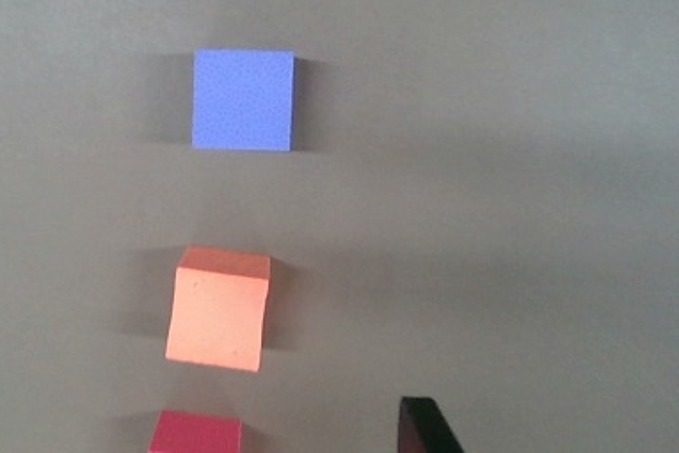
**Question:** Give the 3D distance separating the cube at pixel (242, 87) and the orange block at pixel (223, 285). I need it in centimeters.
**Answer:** I'd say 12.5 centimeters.

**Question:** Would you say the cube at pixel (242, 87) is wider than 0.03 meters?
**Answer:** yes

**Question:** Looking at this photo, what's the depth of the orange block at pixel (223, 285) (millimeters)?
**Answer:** That's 438 millimeters.

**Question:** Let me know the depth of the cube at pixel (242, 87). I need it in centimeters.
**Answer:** Roughly 41.9 centimeters.

